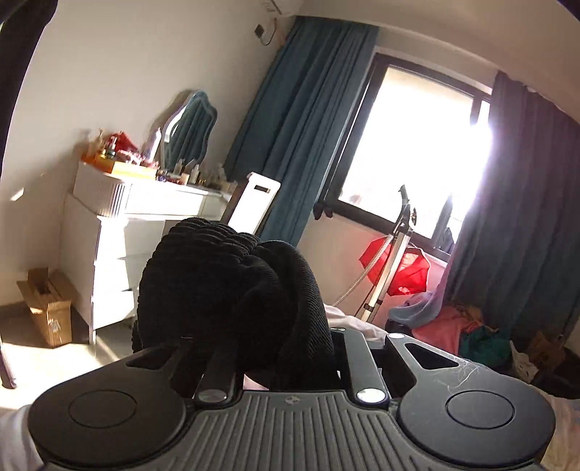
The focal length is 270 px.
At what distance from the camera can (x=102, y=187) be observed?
0.832 meters

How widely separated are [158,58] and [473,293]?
235.6 centimetres

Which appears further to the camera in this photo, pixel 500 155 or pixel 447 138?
pixel 447 138

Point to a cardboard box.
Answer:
[47, 308]

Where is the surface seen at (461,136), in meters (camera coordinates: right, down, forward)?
(1.274, -0.879, 1.622)

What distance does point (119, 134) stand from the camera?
1.019 metres

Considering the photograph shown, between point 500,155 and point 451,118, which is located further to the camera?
point 451,118

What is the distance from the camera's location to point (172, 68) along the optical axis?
3.744 ft

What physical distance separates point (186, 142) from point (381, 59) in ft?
5.497

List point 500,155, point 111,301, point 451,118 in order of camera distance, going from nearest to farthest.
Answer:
point 111,301, point 500,155, point 451,118

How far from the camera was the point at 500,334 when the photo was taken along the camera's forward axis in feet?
3.618

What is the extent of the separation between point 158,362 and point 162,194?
119.2 centimetres

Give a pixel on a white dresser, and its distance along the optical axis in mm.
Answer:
[120,232], 941 mm

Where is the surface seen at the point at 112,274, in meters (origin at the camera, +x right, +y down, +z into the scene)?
(-0.775, 0.090, 0.973)

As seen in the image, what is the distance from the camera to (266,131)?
1.897 meters

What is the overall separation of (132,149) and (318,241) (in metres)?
1.319

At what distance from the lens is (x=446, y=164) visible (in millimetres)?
1693

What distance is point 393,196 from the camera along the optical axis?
1.844 metres

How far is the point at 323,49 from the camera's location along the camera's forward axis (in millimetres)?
1664
